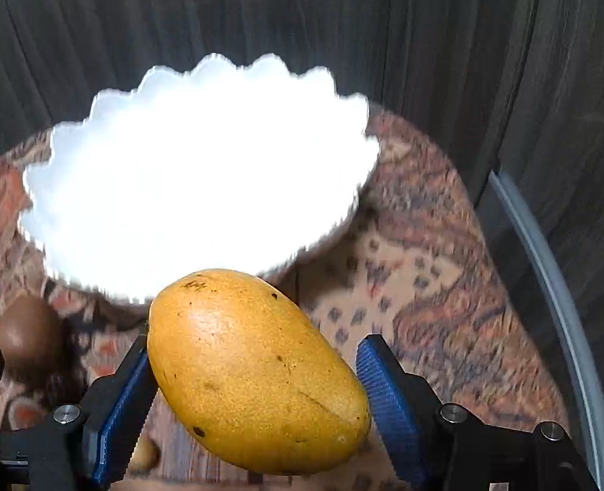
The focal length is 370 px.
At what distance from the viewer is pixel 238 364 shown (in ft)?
0.281

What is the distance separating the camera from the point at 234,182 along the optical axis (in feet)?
1.018

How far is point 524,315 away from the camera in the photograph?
1.220 feet

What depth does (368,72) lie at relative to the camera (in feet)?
2.341

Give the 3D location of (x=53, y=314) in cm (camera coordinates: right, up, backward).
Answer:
(-16.3, -4.7, -19.9)

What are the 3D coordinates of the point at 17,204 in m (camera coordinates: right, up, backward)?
(-0.305, 0.045, -0.307)

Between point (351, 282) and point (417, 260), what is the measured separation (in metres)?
0.054

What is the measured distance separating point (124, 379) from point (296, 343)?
4.5 cm

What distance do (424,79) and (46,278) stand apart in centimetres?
66.1

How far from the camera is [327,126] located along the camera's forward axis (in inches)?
11.82

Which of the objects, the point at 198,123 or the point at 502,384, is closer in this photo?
the point at 502,384

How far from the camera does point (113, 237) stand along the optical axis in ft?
0.881

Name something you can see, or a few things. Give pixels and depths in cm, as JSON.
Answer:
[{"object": "yellow-orange mango", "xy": [253, 369], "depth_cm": 8.6}, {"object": "bowl", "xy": [194, 180], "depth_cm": 31.4}, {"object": "kiwi", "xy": [27, 337], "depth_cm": 17.5}]

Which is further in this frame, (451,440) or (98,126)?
(98,126)

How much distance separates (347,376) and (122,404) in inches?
2.32

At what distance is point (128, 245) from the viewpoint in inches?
10.50

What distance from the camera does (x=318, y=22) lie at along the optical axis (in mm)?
624
